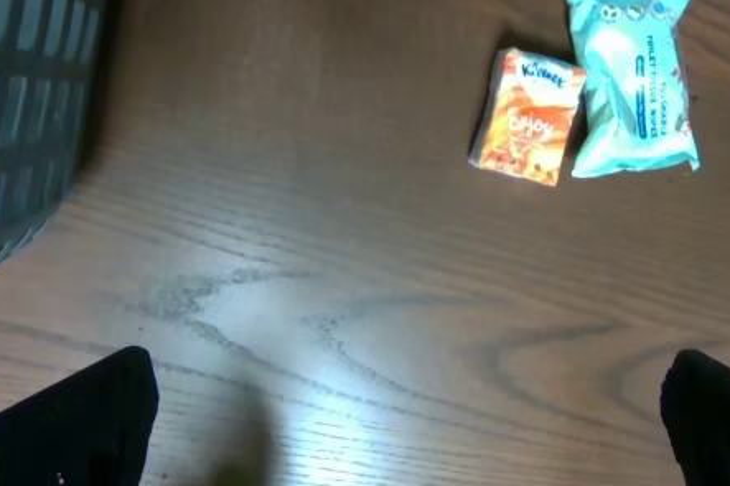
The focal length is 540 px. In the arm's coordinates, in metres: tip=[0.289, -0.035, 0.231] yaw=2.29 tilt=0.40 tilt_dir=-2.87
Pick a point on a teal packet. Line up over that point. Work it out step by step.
Teal packet: at (631, 76)
Going straight down, the gripper lands at: (334, 206)
Gap right in the image ≈ 0.170 m
Gap up in the image ≈ 0.079 m
Image right, in the arm's axes = (cos(yaw), sin(yaw)) = (cos(2.29), sin(2.29)) = (-0.659, 0.752)
Image up, in the arm's axes = (-sin(yaw), cos(yaw)) = (-0.752, -0.659)
Move = gap right * image right + gap up * image up = 0.170 * (-0.659, 0.752) + 0.079 * (-0.752, -0.659) = (-0.171, 0.076) m
Target = tip + move = (0.289, -0.035) + (-0.171, 0.076) = (0.118, 0.041) m
Length of the move = sqrt((-0.171)^2 + 0.076^2) = 0.187 m
Already lined up (within 0.02 m)? 0.187 >= 0.02, so no
